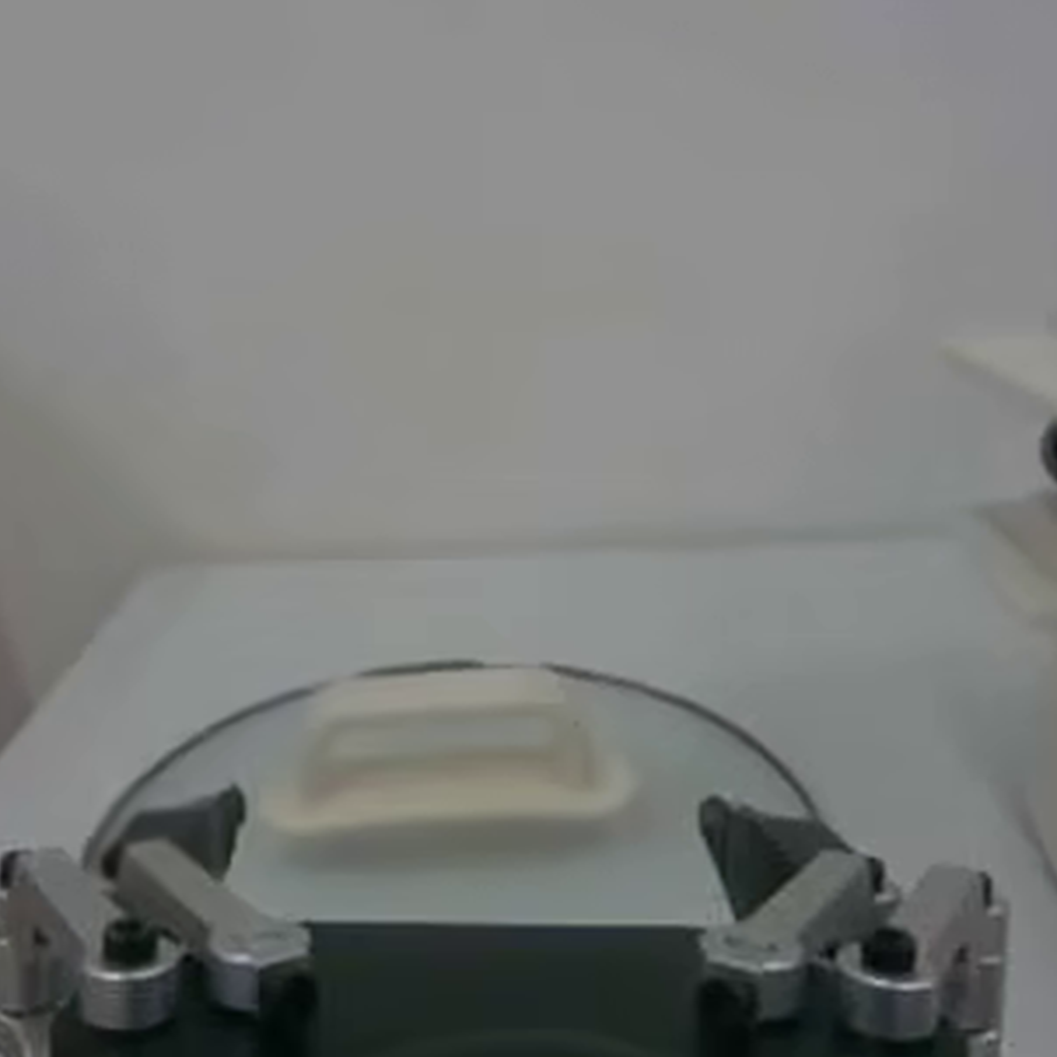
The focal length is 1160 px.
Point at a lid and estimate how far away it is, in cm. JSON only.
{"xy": [470, 796], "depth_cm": 41.7}
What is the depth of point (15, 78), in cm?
66.0
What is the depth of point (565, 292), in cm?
67.3
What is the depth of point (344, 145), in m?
0.657
